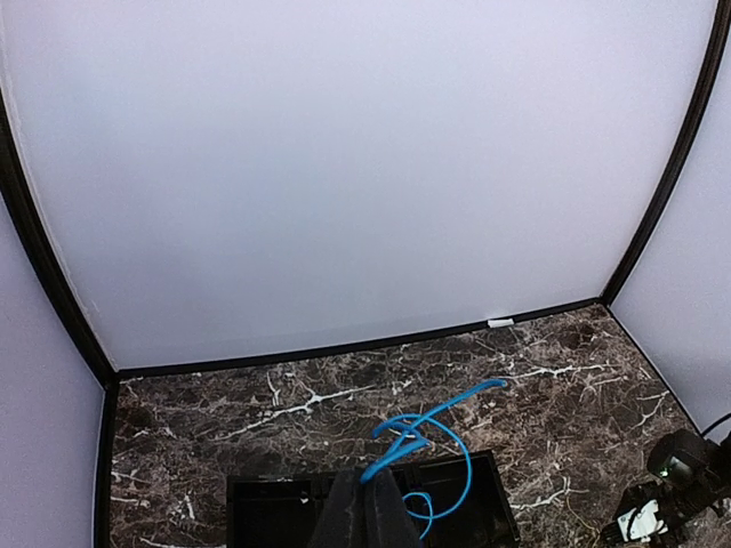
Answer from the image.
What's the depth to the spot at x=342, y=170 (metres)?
0.513
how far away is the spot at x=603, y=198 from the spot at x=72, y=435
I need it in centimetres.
106.0
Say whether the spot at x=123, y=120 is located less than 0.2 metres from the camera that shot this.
no
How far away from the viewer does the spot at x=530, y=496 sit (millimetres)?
508
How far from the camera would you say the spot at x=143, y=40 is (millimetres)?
333
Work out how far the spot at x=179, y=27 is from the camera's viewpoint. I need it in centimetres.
33.7
